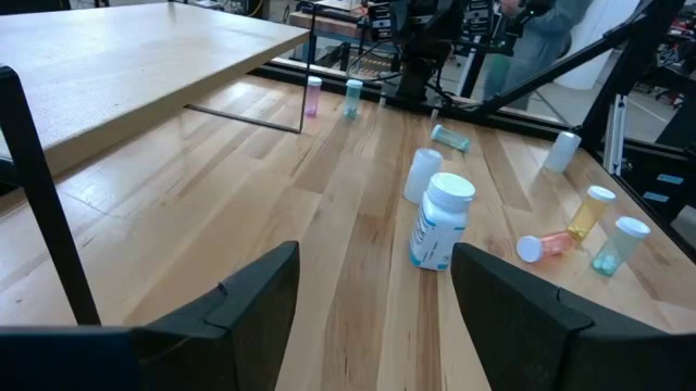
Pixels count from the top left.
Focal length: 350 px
need to line the fingers up with the white cap @ column 632, row 226, which way, left or right?
Answer: Easy: right.
Are my finger tips less than 10 inches off from the white jar @ column 448, row 197? Write 1 for yes and 0 for no.
Answer: 1
How far must I push the gripper forward so the fingertips line up with the white cap @ column 632, row 226? No need to be exact.
Answer: Close to 9 inches.
